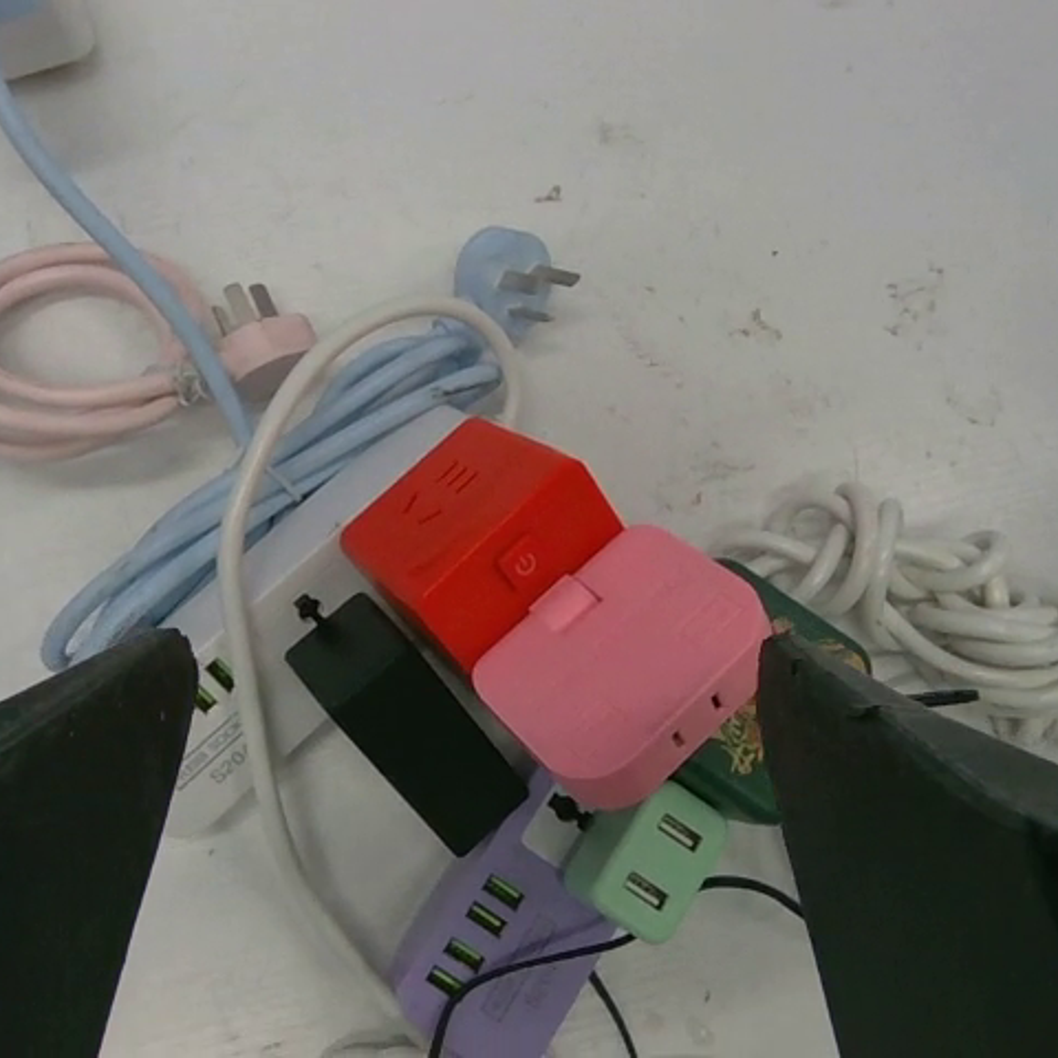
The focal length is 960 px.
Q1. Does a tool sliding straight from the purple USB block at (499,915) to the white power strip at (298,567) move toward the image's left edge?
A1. Yes

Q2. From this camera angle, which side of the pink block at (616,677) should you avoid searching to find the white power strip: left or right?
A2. Right

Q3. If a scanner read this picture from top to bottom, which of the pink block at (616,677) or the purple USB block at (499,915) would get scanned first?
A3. The pink block

